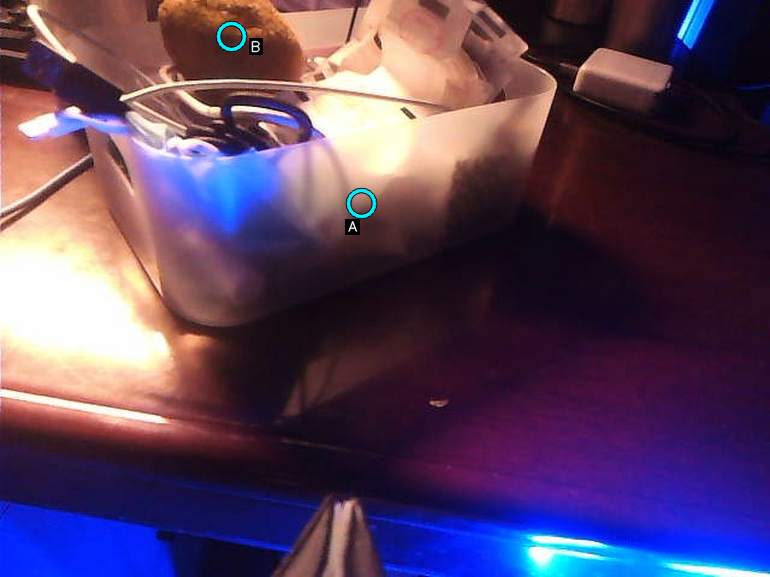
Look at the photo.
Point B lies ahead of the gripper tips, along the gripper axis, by 0.214 meters.
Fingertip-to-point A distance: 0.169 meters.
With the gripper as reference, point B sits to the left.
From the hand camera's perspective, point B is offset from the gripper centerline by 0.059 meters up.
